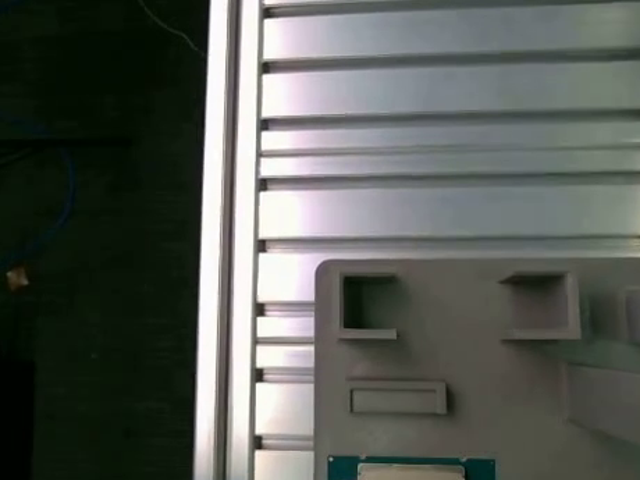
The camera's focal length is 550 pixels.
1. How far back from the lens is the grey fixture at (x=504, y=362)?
0.320m
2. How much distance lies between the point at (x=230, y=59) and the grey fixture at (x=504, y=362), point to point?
0.261m
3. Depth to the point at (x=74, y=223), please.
1.296m
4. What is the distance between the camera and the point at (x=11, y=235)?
1.301m
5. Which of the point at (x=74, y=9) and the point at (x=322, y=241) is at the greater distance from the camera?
The point at (x=74, y=9)
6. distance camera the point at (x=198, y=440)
0.326m
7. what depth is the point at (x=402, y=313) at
0.326m
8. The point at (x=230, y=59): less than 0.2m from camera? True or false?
False
